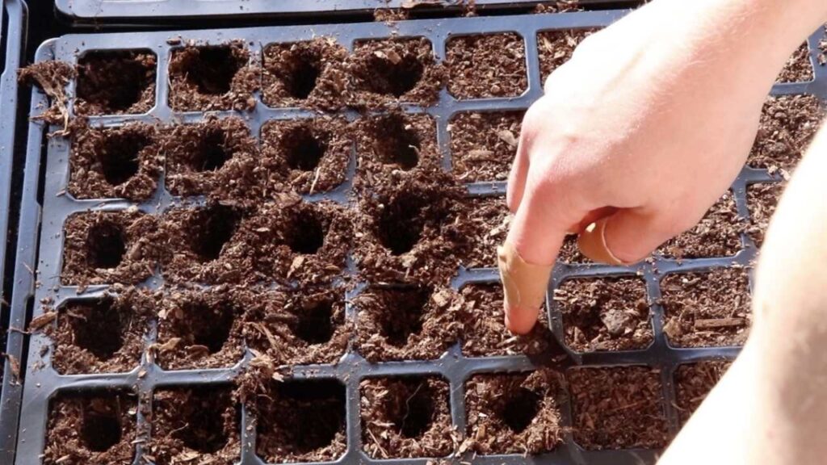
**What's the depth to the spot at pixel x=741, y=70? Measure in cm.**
37.0

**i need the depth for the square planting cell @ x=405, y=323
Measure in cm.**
47.1

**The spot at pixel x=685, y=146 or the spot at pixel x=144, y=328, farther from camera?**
spot at pixel x=144, y=328

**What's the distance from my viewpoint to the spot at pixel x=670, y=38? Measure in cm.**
37.8

